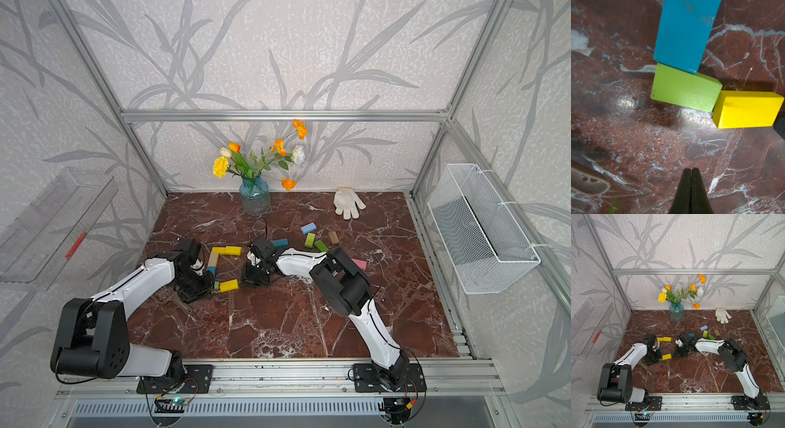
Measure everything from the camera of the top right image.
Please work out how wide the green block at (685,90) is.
Roughly 24 millimetres.
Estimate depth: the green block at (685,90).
Roughly 87 millimetres.
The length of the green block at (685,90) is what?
Roughly 49 millimetres.
